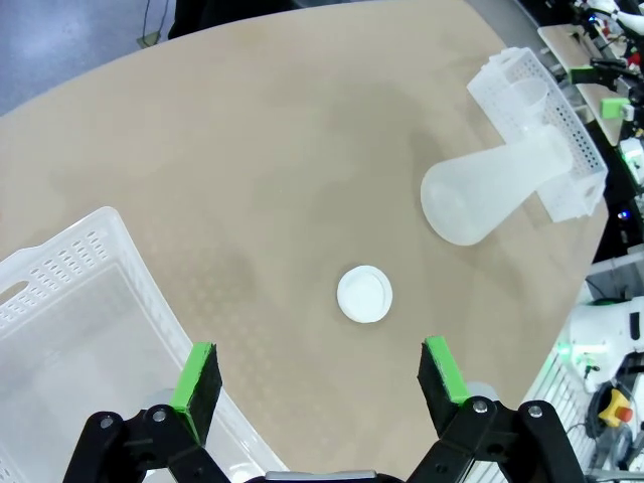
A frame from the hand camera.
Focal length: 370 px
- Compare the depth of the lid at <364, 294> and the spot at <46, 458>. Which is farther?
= lid at <364, 294>
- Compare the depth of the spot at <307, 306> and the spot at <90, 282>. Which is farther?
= spot at <307, 306>
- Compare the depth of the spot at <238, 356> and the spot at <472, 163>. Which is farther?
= spot at <472, 163>
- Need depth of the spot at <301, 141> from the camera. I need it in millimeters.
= 362
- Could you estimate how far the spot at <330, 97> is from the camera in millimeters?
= 396
